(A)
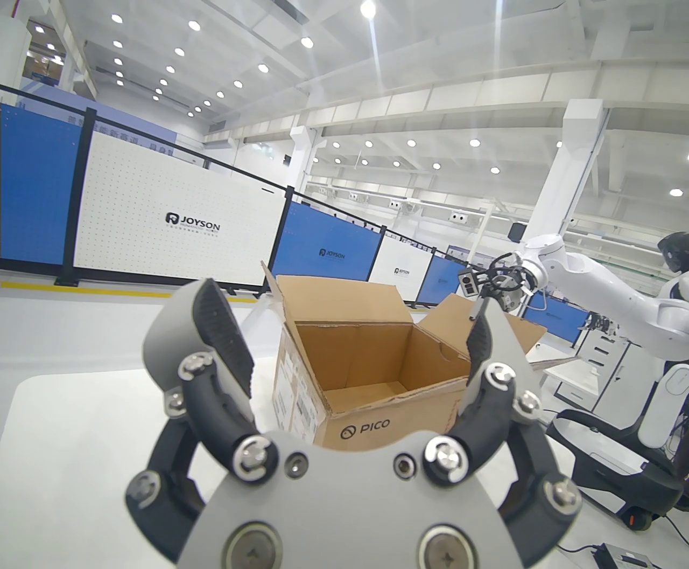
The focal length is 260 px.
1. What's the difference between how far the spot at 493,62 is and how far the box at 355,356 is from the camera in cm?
628 cm
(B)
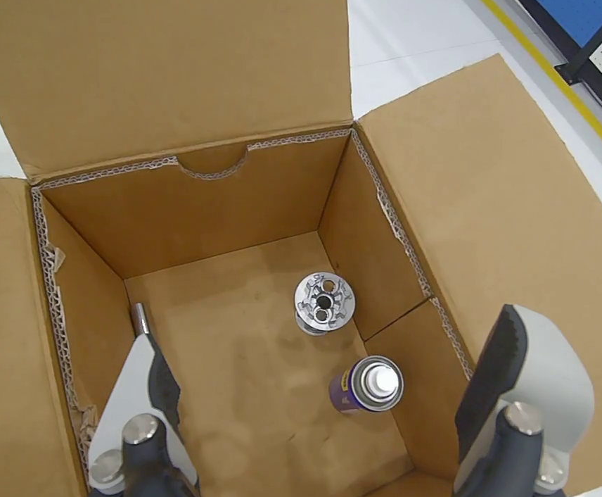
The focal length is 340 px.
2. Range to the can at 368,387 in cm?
24 cm
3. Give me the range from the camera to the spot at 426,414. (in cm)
27 cm
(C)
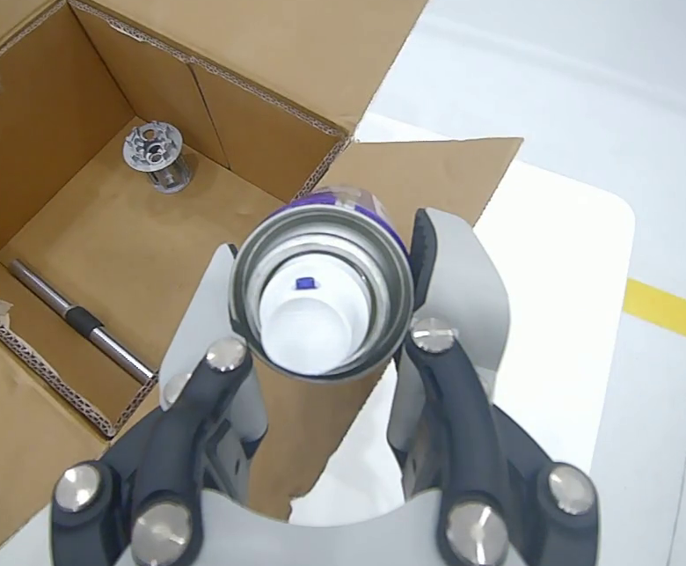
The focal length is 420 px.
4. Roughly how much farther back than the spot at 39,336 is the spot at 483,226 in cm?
14 cm
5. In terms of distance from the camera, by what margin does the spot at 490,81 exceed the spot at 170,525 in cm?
123 cm
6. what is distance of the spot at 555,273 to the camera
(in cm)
42 cm
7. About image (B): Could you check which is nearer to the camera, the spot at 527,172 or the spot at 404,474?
the spot at 527,172
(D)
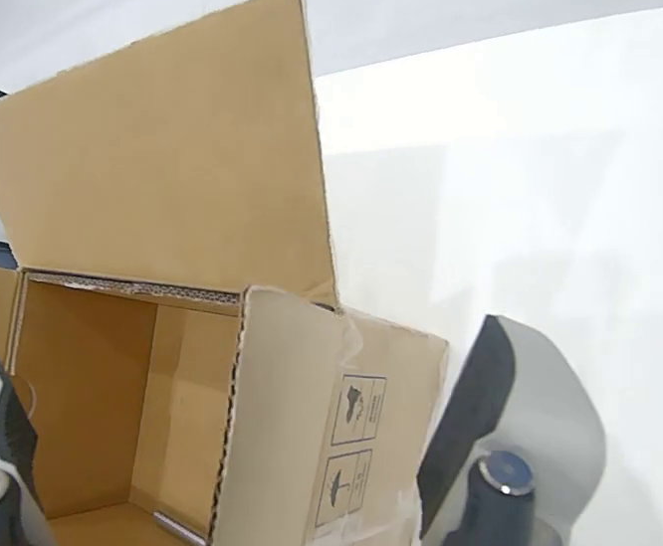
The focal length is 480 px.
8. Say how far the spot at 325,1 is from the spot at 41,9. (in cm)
162 cm
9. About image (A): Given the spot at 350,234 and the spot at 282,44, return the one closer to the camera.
the spot at 350,234
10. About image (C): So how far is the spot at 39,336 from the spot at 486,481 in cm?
33 cm
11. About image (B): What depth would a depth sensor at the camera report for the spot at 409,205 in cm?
25 cm
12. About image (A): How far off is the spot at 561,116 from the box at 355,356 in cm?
942 cm
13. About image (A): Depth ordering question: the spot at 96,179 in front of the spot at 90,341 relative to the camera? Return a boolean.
false
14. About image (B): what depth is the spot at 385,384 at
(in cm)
23 cm
